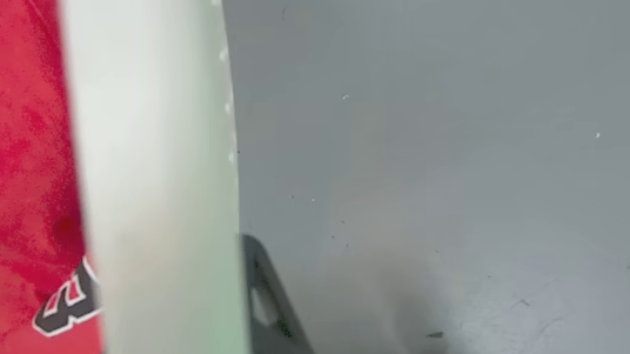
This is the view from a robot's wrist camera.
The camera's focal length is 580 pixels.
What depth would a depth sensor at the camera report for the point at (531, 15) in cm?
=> 43.7
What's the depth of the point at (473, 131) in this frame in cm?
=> 46.4
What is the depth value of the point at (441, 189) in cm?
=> 47.7
